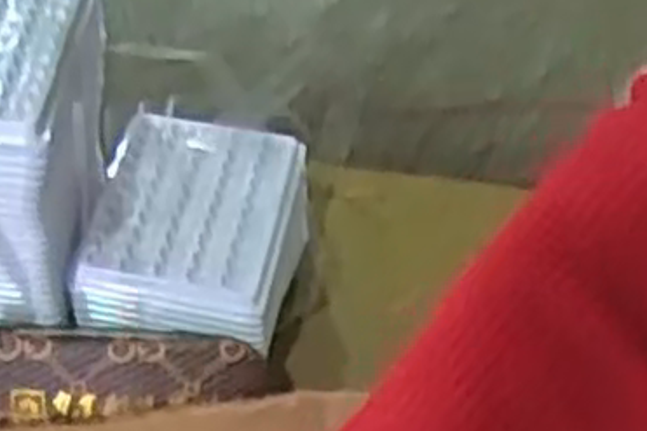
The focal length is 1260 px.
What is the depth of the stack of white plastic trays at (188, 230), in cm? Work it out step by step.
Opposite edges: (212, 123), (176, 333)
True size ≈ 10.4 cm
Size in pixels = √((212 - 176)² + (333 - 123)²) = 213 px
Depth = focal length · true size / size in pixels = 1260 · 10.4 / 213 = 61.5 cm
